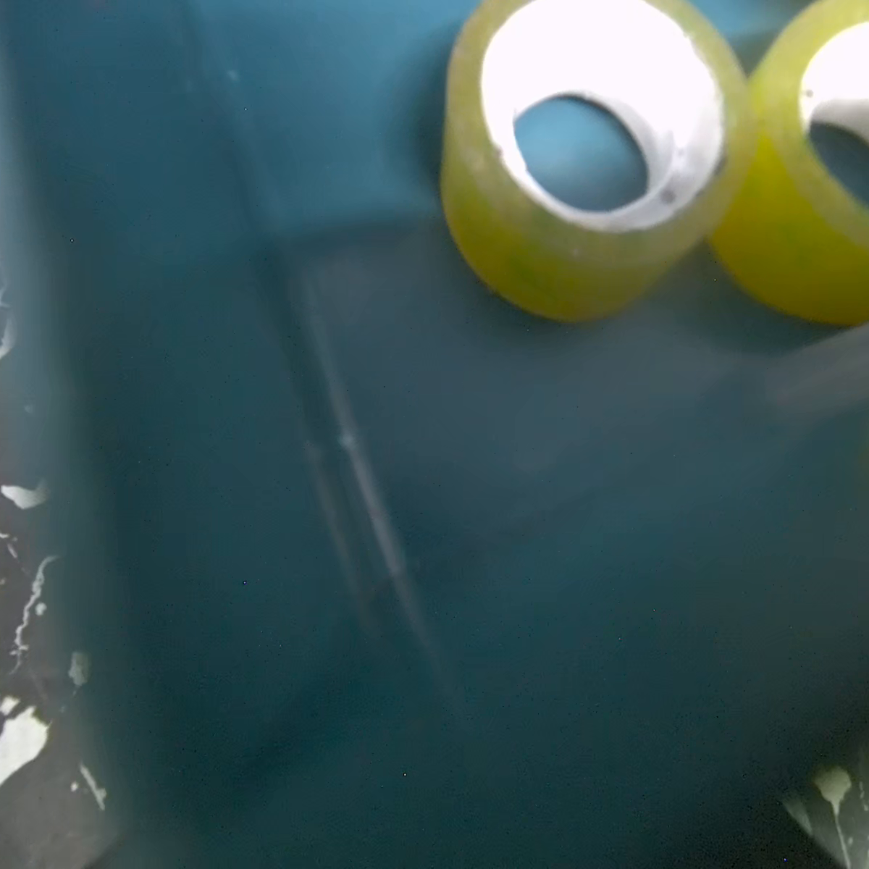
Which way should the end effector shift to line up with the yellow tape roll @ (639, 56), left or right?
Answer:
right
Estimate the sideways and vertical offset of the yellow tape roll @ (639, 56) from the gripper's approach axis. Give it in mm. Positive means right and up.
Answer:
50, 114
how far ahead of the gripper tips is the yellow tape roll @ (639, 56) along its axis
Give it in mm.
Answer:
113
